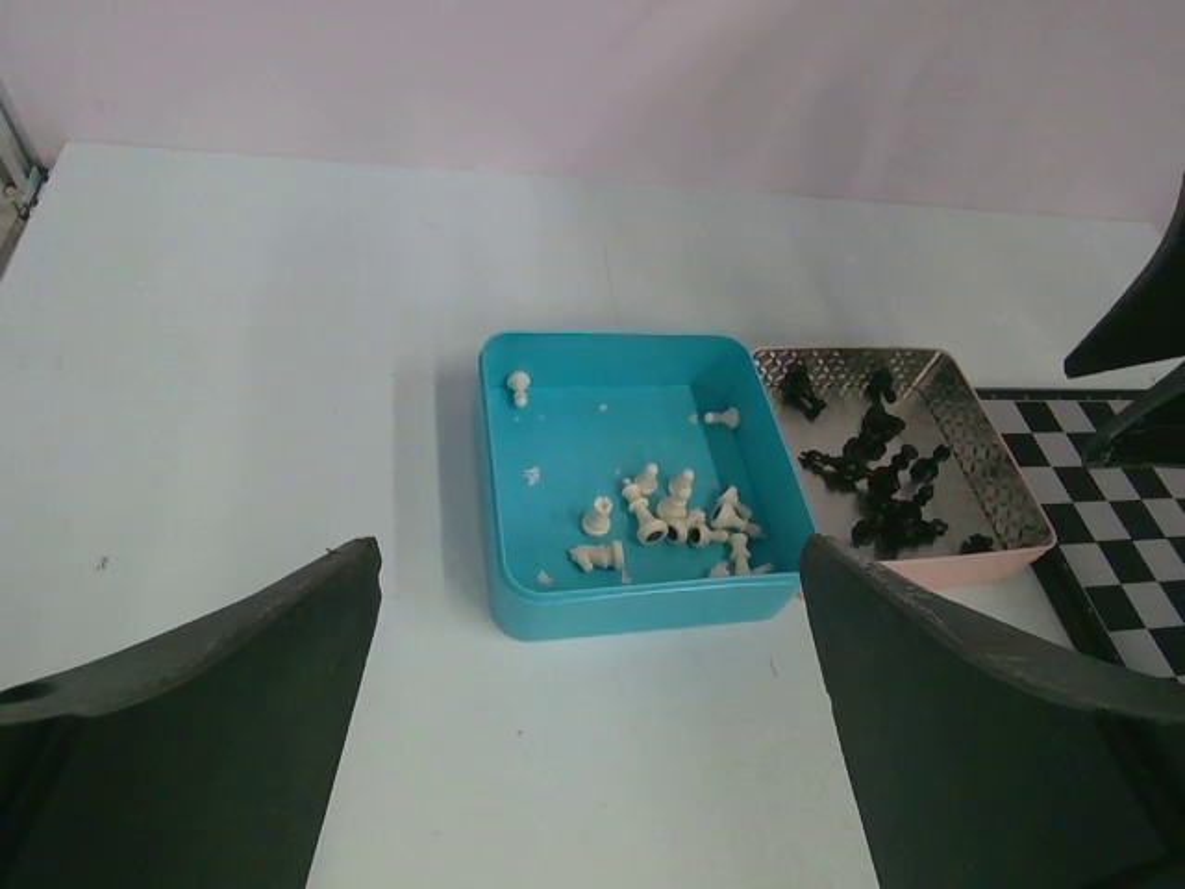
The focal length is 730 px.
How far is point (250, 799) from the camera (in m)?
0.093
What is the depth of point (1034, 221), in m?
0.776
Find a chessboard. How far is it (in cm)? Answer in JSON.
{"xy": [1113, 575], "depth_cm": 49.2}
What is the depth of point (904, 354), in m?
0.543
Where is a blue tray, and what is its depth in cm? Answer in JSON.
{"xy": [619, 402], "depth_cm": 51.9}
